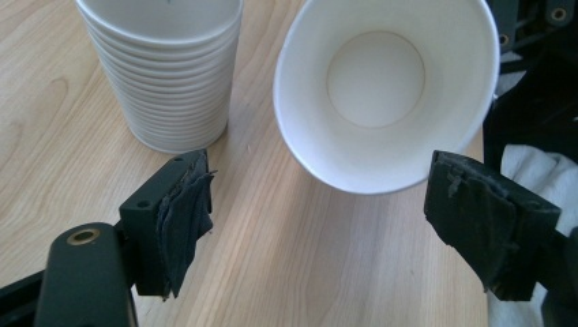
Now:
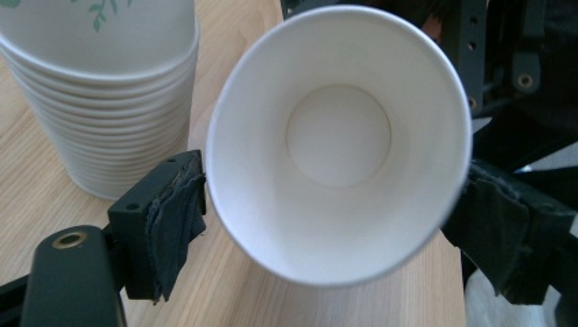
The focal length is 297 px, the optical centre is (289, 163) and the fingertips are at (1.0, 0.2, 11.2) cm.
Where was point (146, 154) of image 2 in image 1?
[201, 110]
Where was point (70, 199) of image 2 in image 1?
[135, 153]
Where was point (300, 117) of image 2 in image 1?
[340, 65]
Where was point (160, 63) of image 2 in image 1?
[212, 27]
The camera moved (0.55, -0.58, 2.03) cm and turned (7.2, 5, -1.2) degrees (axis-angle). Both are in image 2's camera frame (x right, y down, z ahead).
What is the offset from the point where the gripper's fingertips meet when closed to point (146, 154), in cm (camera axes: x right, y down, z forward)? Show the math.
Same point in image 1: (201, 110)
Lens distortion: small
Corrected for the turn = (201, 110) rotated by (-7.2, -5, 1.2) degrees = (174, 145)
Disparity in x = 174 − 146 = 28 px
Pixels from centre = 174 − 289 = -115 px
Depth = (focal length × move right − pixels from centre × move ahead) / disparity = (297 × 0.55 − (-115) × 2.03) / 28 = (163.35 − (-233.45)) / 28 = 396.8 / 28 = 14.2 cm
Right of the camera = (x − centre x) × depth / focal length = (146 − 289) × 14.2 / 297 = -6.8 cm
Down from the camera = (y − centre y) × depth / focal length = (154 − 163) × 14.2 / 297 = -0.4 cm
Offset = (right, down, depth) − fingertips = (-6.8, -0.4, 14.2) − (1.0, 0.2, 11.2) = (-7.8, -0.6, 3.0) cm
Between the fingers? no
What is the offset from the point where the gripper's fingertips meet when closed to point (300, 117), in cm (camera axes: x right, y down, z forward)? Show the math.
Same point in image 1: (340, 65)
Lens distortion: small, but the point shifts too little to triangulate reliably
Depth ≈ 11.0 cm
Right of the camera = (x − centre x) × depth / focal length = (300 − 289) × 11.0 / 297 = 0.4 cm
Down from the camera = (y − centre y) × depth / focal length = (117 − 163) × 11.0 / 297 = -1.7 cm
Offset = (right, down, depth) − fingertips = (0.4, -1.7, 11.0) − (1.0, 0.2, 11.2) = (-0.6, -1.9, -0.2) cm
Between the fingers? no
